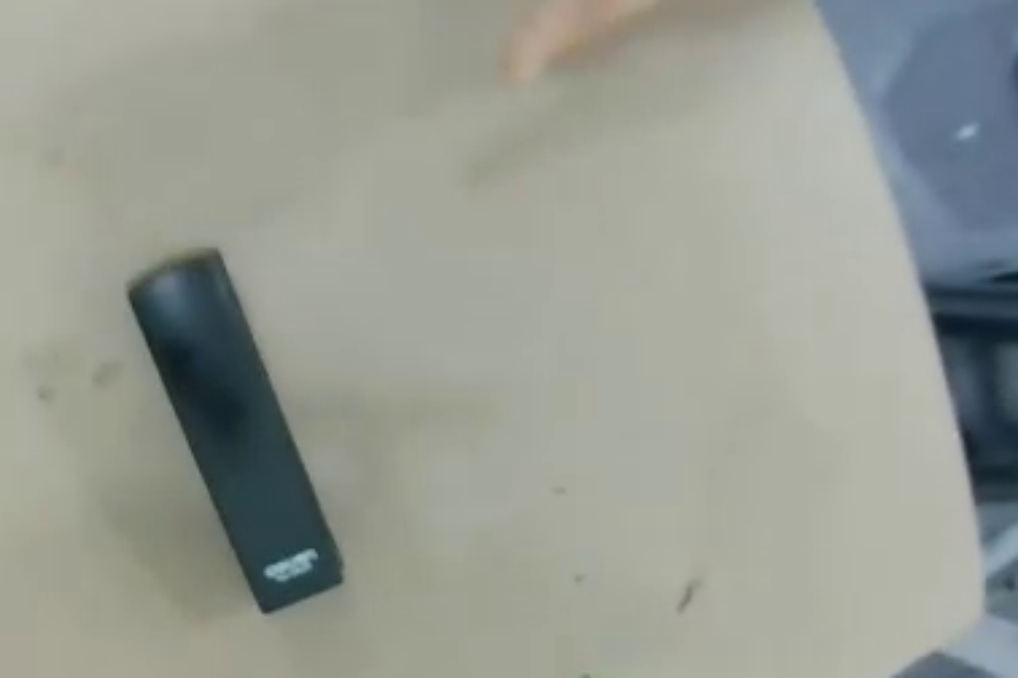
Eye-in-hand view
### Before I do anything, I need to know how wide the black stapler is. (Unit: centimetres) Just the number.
2.9

